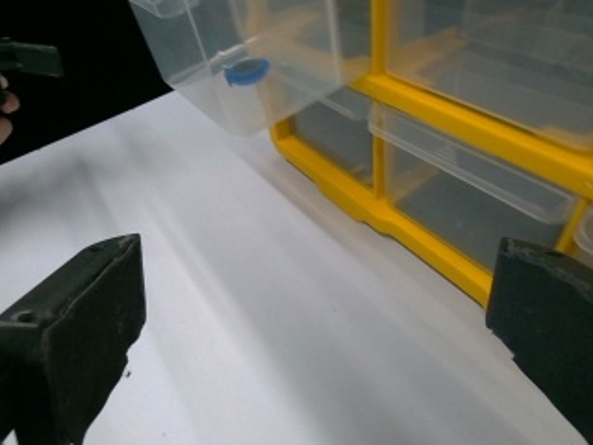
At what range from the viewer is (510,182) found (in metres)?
0.186

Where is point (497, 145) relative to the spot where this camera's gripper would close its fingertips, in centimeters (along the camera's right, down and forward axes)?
(8.8, -4.1, 7.3)

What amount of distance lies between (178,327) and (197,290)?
0.031 meters

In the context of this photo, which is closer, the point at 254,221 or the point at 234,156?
the point at 254,221

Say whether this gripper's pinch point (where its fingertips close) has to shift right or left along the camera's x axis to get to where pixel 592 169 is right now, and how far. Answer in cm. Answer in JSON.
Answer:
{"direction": "right", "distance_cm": 11.0}

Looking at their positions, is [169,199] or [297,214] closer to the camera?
[297,214]

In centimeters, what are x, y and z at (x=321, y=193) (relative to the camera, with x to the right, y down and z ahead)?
(2.1, -2.5, 35.1)

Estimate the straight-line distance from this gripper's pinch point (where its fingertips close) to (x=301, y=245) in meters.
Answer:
0.200

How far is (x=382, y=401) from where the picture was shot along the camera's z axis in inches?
8.77

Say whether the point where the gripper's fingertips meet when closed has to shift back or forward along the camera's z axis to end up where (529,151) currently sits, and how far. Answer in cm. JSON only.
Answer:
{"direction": "forward", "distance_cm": 6.3}

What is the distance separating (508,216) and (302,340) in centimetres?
13.8

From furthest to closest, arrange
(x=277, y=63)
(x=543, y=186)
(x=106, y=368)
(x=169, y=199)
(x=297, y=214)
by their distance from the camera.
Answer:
(x=169, y=199), (x=297, y=214), (x=277, y=63), (x=543, y=186), (x=106, y=368)

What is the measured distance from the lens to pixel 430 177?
247 mm

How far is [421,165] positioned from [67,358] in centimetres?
22.5

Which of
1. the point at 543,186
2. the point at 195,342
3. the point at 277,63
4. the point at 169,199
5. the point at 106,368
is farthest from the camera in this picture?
the point at 169,199

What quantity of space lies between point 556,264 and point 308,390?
7.13 inches

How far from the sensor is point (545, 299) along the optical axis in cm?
8.0

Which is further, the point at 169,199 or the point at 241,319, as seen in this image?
the point at 169,199

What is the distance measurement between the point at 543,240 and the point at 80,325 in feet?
0.676

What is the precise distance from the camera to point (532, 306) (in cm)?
8.3

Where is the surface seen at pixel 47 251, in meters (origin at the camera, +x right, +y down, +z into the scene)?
(-0.224, 0.026, 0.349)

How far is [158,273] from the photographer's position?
312mm

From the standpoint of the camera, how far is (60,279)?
0.070 metres

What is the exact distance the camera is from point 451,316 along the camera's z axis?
253mm

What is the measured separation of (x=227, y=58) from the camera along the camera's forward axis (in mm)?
180

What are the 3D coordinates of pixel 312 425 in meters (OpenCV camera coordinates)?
(0.008, 0.110, 0.219)

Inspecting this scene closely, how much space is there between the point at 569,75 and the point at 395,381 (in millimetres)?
169
